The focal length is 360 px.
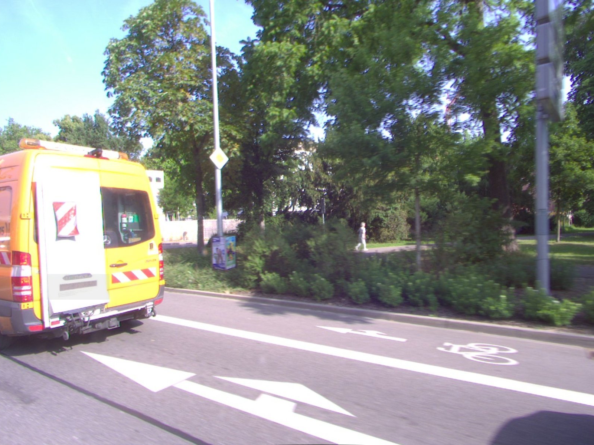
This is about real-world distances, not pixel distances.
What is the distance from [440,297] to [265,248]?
4.01 m

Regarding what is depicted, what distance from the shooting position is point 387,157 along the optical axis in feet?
25.8

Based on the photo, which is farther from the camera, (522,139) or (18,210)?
(522,139)

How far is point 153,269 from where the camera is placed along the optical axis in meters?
5.55

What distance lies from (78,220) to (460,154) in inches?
314

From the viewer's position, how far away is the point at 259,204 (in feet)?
75.3

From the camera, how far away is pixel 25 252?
436 cm

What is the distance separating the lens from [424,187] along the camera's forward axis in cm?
884

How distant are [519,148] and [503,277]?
21.5 feet

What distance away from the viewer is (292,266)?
866 cm

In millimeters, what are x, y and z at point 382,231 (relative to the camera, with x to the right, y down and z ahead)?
(6210, 660, 26226)

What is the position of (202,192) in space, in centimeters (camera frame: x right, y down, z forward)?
(-357, -110, 1407)

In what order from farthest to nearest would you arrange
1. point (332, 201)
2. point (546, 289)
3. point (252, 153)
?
point (332, 201)
point (252, 153)
point (546, 289)

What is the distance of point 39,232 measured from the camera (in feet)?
14.6

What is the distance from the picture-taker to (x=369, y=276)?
7521mm

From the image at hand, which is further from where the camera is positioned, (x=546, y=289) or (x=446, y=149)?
(x=446, y=149)

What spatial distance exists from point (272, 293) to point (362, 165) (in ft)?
11.8

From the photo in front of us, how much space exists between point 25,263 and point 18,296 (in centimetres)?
38

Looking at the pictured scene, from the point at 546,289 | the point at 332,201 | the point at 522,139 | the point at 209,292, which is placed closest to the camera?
the point at 546,289

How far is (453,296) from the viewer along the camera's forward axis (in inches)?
250

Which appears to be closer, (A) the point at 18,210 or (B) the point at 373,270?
(A) the point at 18,210

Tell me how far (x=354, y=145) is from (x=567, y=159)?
71.1ft

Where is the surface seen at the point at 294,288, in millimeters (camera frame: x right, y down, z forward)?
(-50, 1422, 8128)
